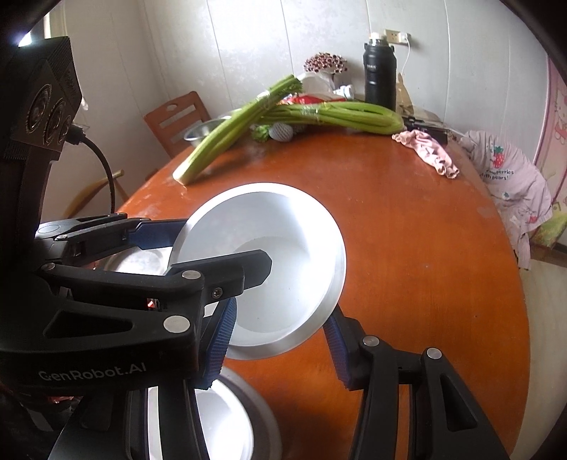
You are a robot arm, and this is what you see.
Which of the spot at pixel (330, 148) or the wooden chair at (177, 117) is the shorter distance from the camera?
the spot at pixel (330, 148)
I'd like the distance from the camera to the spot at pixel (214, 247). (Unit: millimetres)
154 mm
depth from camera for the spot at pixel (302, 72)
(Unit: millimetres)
846 mm
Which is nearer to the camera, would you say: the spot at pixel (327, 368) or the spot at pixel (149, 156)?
the spot at pixel (327, 368)
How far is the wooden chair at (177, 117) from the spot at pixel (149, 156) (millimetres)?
304 mm
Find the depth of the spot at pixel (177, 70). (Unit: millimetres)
944 mm
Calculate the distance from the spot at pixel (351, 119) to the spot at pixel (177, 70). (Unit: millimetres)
1229 mm
